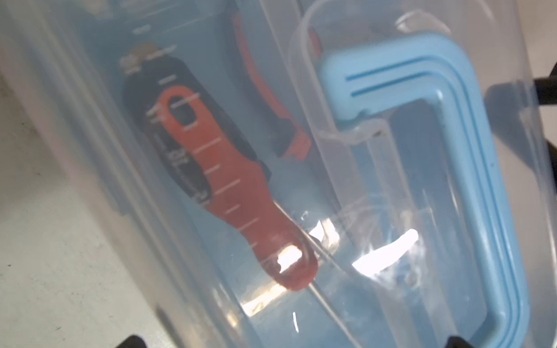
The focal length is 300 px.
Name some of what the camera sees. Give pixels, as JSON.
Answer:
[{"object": "red-and-black tool handle", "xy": [203, 151]}]

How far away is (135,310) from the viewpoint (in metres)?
0.187

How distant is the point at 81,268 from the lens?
0.177m

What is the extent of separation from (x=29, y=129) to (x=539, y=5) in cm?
42.7

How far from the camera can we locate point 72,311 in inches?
6.98

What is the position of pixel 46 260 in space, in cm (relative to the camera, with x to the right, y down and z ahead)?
(-12.9, 4.5, 17.2)

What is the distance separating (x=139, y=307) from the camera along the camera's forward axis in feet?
0.615

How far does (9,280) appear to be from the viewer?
168 millimetres

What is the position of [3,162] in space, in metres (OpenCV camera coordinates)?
(-0.143, -0.005, 0.164)

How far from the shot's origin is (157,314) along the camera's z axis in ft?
0.625

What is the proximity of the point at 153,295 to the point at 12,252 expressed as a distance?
76 mm

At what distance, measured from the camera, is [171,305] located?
0.193 meters

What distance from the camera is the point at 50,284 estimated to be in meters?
0.173
